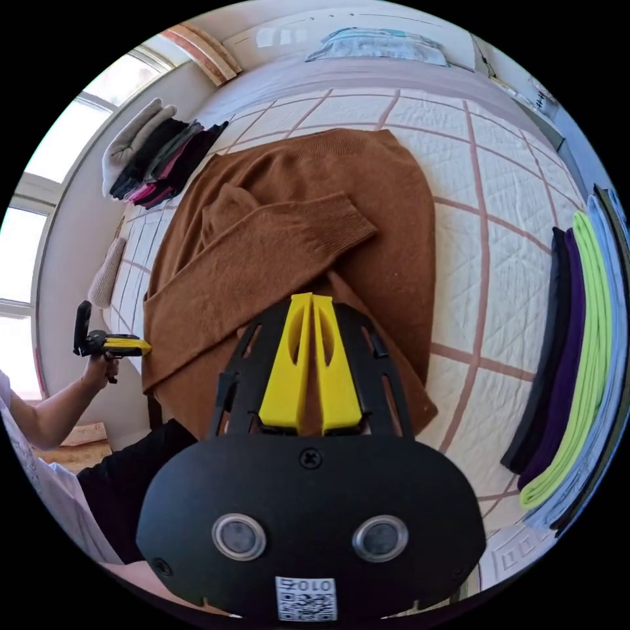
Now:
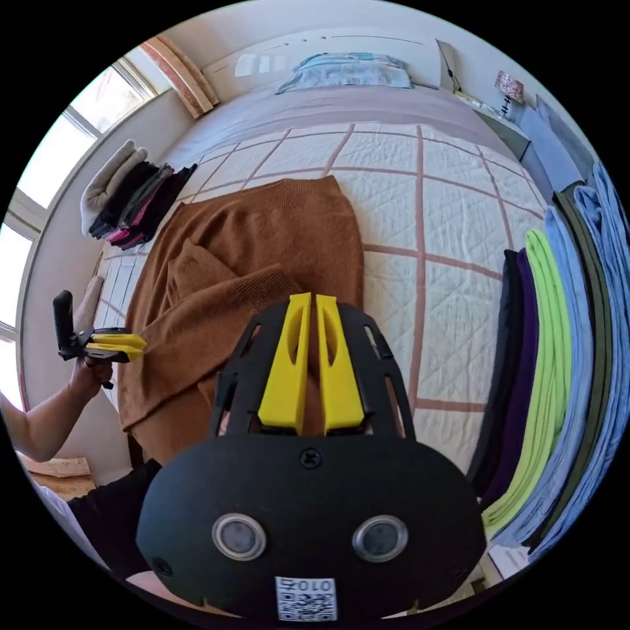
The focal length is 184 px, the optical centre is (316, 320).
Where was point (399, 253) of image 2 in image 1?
[464, 209]
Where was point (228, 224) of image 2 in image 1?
[275, 167]
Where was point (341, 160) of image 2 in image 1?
[393, 118]
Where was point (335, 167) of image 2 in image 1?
[388, 124]
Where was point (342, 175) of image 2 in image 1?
[397, 131]
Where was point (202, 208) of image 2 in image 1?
[241, 156]
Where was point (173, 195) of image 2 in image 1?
[203, 150]
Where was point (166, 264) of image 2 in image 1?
[200, 211]
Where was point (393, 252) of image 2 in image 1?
[458, 207]
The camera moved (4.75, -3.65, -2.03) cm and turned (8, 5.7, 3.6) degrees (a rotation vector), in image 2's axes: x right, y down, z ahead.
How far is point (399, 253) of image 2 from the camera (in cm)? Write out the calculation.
In image 1: (464, 209)
Lens distortion: too large to triangulate
Depth ≈ 20.7 cm
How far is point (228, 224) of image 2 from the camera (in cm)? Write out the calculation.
In image 1: (275, 167)
Lens distortion: too large to triangulate
Depth ≈ 26.0 cm
